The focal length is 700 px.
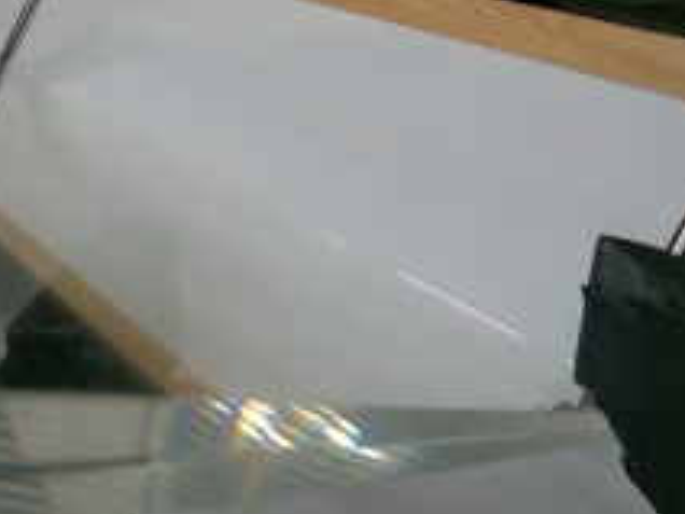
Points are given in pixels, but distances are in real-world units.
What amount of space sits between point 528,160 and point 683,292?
18.8 cm

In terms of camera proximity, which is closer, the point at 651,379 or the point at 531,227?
the point at 651,379

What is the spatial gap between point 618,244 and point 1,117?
30.8cm

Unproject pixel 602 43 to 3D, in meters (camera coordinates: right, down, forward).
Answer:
(0.134, -0.110, 0.370)

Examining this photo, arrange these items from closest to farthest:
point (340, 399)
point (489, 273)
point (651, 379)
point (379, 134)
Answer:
1. point (651, 379)
2. point (340, 399)
3. point (489, 273)
4. point (379, 134)

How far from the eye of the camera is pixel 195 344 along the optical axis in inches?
8.19

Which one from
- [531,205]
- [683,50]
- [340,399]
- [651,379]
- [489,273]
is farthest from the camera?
[683,50]

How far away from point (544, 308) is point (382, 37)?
193 mm

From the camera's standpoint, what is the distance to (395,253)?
23.2 cm

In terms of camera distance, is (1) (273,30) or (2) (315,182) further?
(1) (273,30)

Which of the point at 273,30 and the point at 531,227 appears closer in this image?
the point at 531,227

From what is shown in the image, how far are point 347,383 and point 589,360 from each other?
0.104 meters

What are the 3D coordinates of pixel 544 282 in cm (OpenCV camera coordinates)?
(6.1, 0.8, 21.7)

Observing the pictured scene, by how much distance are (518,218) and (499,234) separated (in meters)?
0.011

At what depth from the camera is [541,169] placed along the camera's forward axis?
10.23 inches

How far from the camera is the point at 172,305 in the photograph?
222mm

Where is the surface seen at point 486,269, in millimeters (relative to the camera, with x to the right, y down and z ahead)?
(45, 4, 223)

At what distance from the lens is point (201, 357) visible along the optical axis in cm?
20.4

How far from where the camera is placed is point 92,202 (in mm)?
267

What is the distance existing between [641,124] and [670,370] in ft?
0.724

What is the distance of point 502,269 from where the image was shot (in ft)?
0.730

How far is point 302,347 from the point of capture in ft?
0.667

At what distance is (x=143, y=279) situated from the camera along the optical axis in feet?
0.758
